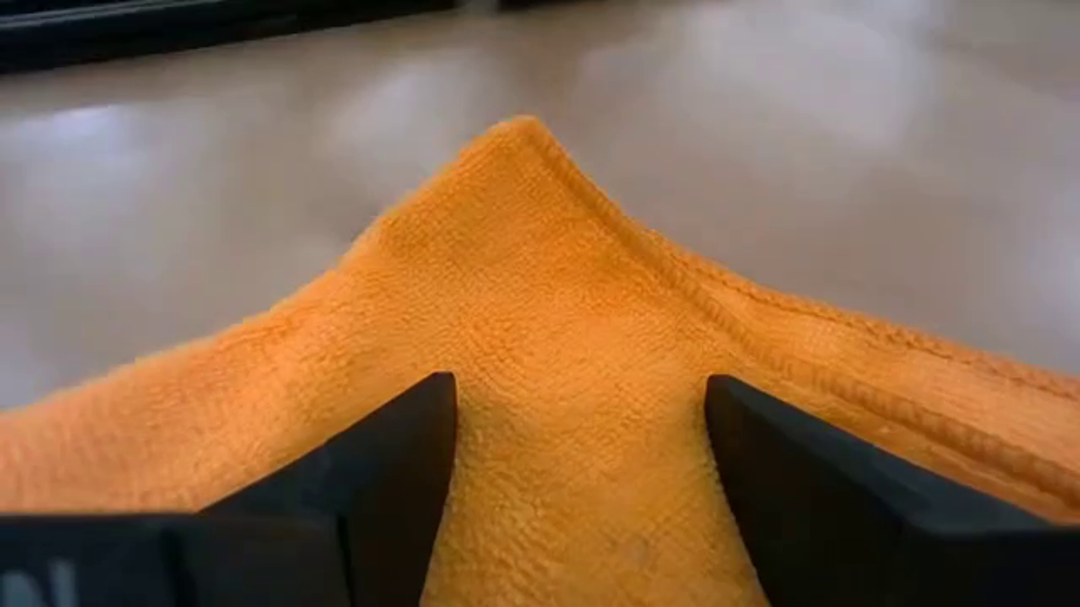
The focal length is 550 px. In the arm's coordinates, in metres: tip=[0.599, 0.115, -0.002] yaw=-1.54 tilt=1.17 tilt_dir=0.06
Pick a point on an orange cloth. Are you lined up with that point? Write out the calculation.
Orange cloth: at (503, 285)
Spot straight below the gripper: (595, 410)
Gap right in the image ≈ -0.020 m
Gap up in the image ≈ 0.034 m
Image right, in the arm's axes = (cos(yaw), sin(yaw)) = (cos(-1.54), sin(-1.54)) = (0.031, -1.000)
Image up, in the arm's axes = (-sin(yaw), cos(yaw)) = (1.000, 0.031)
Move = gap right × image right + gap up × image up = -0.020 × (0.031, -1.000) + 0.034 × (1.000, 0.031) = (0.033, 0.021) m
New position = tip + move = (0.599, 0.115) + (0.033, 0.021) = (0.632, 0.136) m
Length of the move = √(0.033² + 0.021²) = 0.039 m
Lined up (within 0.02 m)? 0.039 ≥ 0.02, so no
